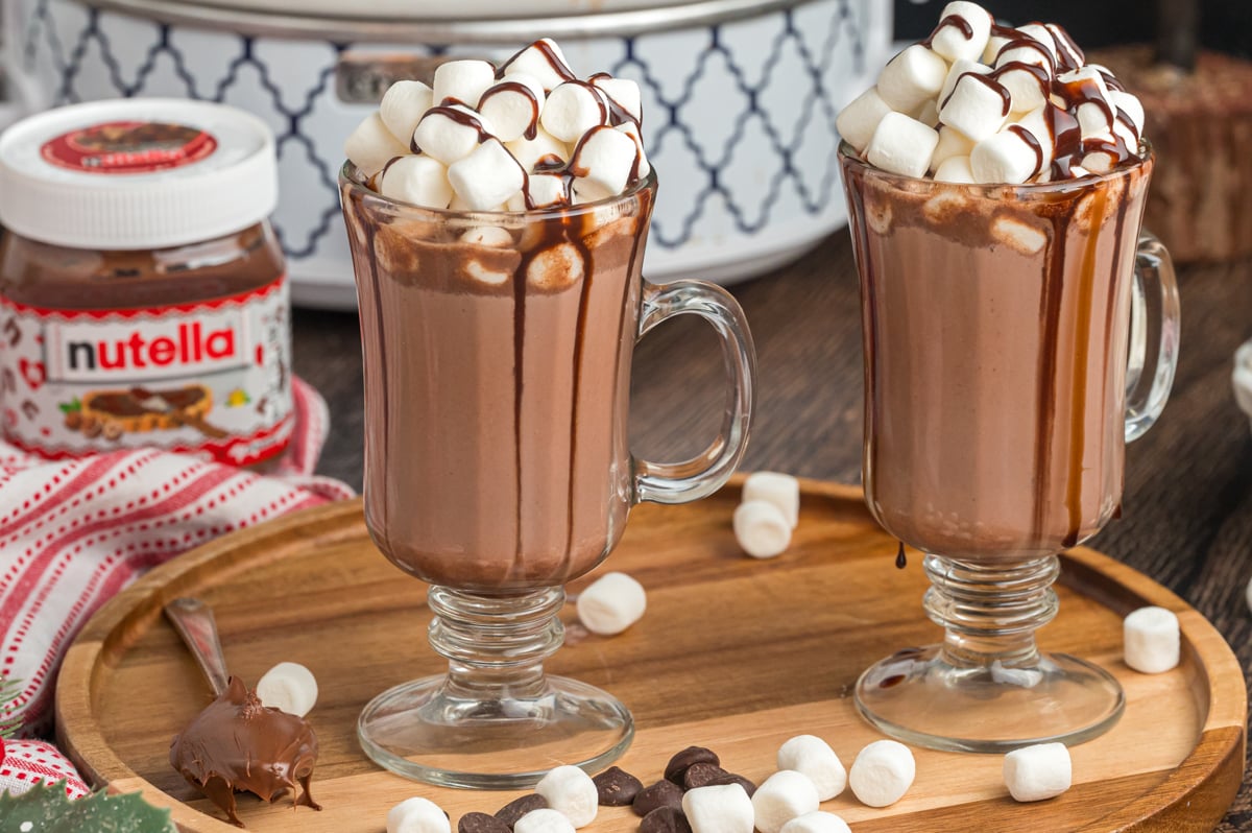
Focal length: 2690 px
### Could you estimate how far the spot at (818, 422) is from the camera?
around 37.8 in

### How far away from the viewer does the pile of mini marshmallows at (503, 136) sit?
around 24.9 in

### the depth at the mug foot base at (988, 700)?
around 27.8 in

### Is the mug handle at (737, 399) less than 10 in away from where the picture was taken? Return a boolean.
false

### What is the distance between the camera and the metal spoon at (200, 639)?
around 29.1 in

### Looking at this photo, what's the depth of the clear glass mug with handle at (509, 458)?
around 25.6 in

